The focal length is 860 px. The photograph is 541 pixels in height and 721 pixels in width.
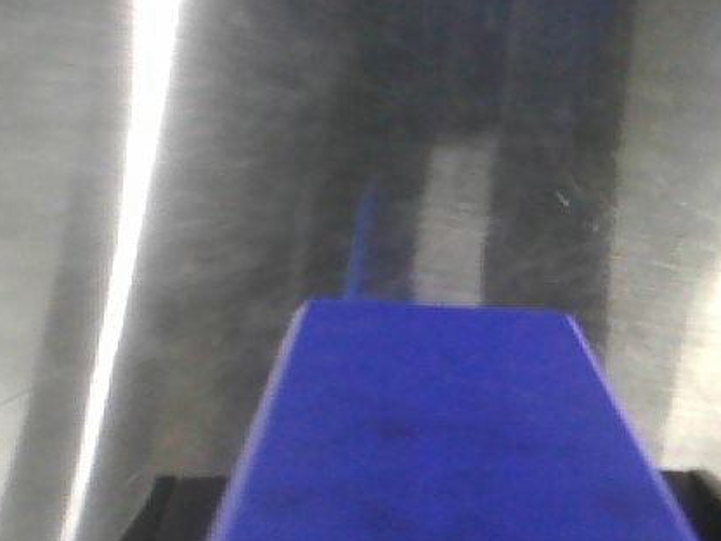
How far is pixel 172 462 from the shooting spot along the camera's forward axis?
23.4 cm

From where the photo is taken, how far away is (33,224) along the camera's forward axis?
9.25 inches

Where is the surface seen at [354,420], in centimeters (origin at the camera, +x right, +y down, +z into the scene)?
(-0.1, 1.5, 8.4)

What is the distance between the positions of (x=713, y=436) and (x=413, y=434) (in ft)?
0.603

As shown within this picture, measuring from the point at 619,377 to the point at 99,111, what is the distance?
0.159m

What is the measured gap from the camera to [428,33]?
237mm

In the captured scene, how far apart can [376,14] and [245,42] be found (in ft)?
0.119

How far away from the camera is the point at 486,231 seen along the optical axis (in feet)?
0.776

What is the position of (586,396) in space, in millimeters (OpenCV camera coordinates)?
(24, 13, 88)

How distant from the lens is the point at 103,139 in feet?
0.773

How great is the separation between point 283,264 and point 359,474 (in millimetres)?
163

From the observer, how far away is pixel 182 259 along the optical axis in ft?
0.773

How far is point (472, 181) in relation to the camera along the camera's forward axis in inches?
9.32

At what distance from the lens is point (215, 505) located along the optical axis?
0.096 meters

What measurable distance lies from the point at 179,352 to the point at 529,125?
0.375ft

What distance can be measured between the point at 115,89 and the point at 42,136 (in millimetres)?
22

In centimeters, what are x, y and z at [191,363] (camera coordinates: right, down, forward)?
(-4.5, 2.5, 23.5)

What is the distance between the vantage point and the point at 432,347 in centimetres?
9.7
